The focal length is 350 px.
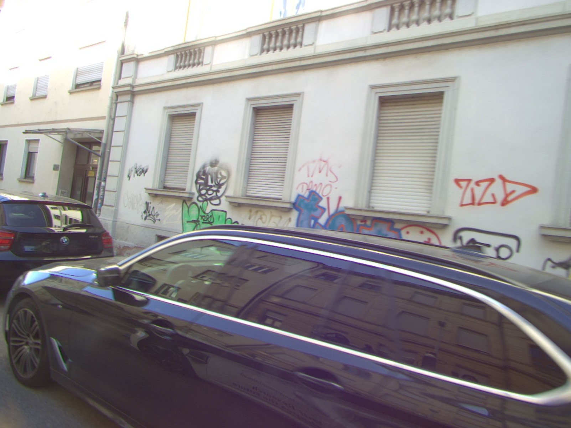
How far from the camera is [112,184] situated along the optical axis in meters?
9.97

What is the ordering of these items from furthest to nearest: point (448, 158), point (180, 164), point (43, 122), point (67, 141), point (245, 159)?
1. point (43, 122)
2. point (67, 141)
3. point (180, 164)
4. point (245, 159)
5. point (448, 158)

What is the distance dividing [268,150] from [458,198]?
150 inches

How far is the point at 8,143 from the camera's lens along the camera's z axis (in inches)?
577

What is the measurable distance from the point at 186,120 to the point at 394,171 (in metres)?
5.51

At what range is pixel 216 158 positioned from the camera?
25.9 ft

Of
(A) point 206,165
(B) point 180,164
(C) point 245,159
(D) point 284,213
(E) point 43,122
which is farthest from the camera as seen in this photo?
(E) point 43,122

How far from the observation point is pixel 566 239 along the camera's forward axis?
412cm

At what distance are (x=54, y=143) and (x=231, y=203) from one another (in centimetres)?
857

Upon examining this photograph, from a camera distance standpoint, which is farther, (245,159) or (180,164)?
(180,164)

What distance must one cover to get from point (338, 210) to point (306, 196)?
75 centimetres

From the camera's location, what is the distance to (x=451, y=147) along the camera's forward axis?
5.04 meters

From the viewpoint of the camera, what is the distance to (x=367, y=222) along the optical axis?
5.73 meters

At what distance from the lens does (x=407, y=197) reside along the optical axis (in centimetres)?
555

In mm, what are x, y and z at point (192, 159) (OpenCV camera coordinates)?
(-2124, -1217, 8362)

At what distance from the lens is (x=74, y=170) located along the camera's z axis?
40.6 feet

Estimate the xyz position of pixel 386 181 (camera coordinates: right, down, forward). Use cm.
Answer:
(168, -53, 575)

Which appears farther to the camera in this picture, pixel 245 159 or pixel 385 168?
pixel 245 159

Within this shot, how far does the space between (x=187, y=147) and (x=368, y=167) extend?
4816 millimetres

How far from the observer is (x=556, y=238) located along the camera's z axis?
13.7ft

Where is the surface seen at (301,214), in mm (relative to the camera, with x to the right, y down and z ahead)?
(307, 19, 6496)

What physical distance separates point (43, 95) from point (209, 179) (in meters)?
9.28

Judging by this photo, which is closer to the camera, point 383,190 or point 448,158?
point 448,158
